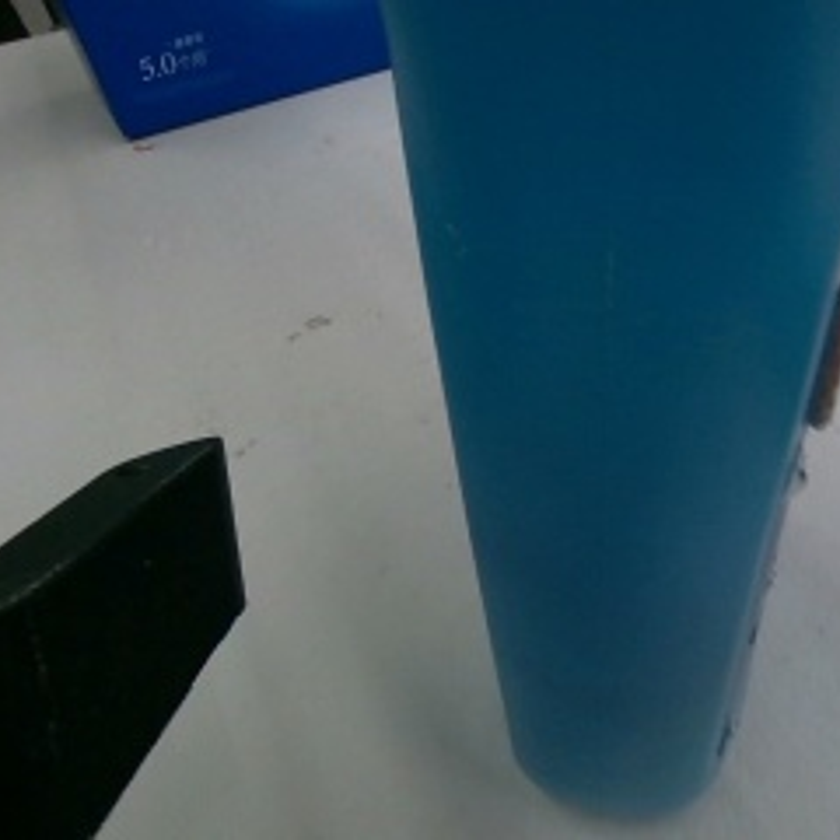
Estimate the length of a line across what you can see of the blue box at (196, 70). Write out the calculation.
Actual size ≈ 13.7 cm
Edges: (92, 70), (372, 70)
Size in pixels = 372 - 92 = 280 px
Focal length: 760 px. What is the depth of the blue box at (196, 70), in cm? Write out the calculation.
Distance from the camera = focal length · actual size / size in pixels = 760 · 13.7 / 280 = 37.2 cm
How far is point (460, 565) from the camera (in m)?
0.19
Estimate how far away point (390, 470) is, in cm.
21.2
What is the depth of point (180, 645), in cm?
8.1
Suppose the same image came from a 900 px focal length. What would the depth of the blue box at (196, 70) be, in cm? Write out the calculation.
Distance from the camera = focal length · actual size / size in pixels = 900 · 13.7 / 280 = 44.0 cm
